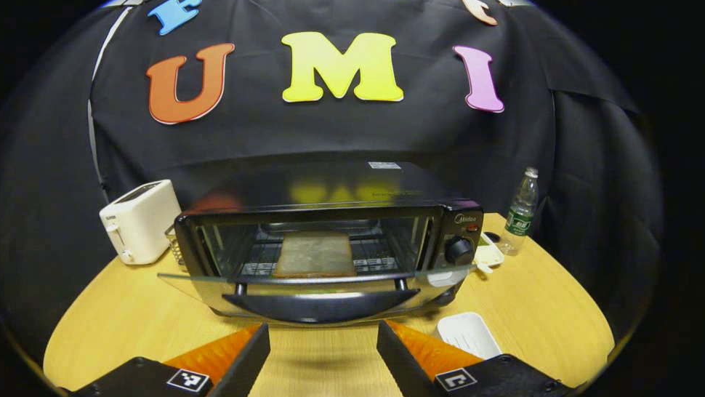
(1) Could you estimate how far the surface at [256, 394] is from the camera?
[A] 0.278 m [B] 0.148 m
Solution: B
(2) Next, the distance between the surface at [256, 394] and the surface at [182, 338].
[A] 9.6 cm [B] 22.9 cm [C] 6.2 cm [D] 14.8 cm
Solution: D
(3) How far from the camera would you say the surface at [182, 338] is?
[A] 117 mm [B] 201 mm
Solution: B
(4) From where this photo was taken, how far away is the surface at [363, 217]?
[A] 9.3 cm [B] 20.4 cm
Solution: B
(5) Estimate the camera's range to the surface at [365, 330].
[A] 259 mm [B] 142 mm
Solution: A
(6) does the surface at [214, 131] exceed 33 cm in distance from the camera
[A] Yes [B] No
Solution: A
